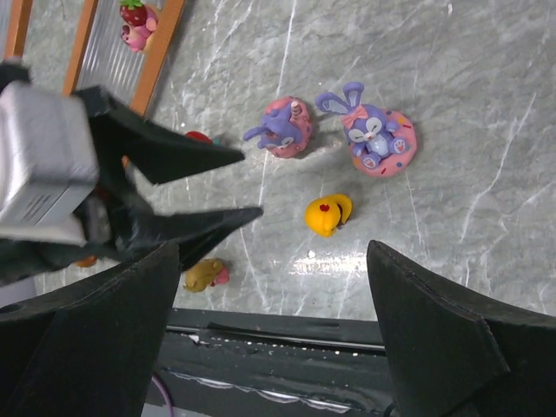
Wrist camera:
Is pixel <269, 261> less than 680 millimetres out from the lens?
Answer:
yes
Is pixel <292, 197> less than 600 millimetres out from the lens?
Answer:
yes
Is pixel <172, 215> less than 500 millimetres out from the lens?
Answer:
yes
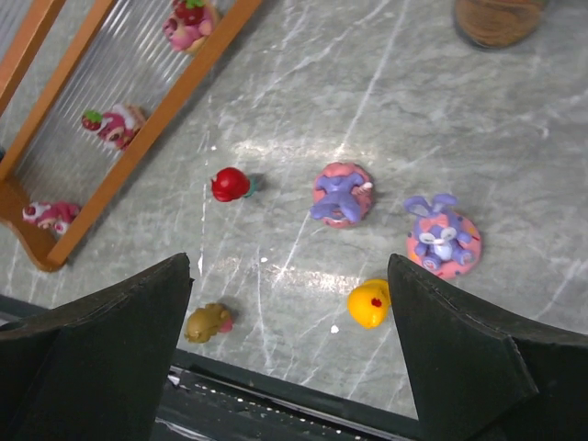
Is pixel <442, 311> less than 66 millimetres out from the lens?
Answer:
no
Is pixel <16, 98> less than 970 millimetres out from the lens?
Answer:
yes
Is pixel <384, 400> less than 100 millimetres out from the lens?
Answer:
no
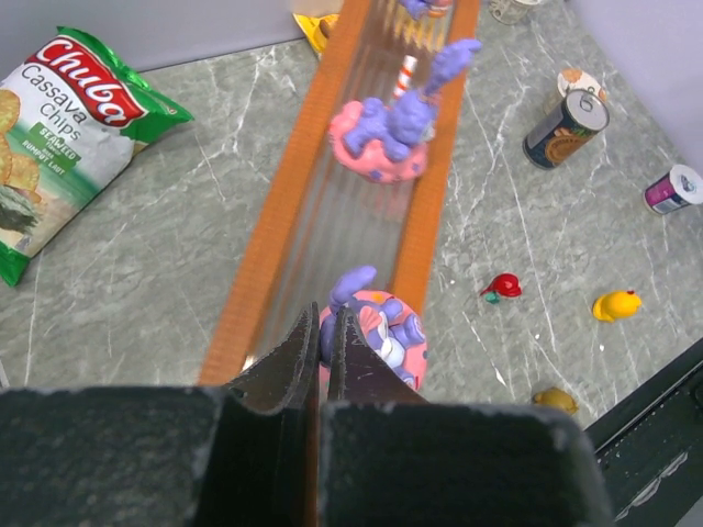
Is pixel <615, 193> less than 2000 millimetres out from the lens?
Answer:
yes
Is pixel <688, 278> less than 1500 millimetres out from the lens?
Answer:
yes
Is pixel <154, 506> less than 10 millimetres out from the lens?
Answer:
no
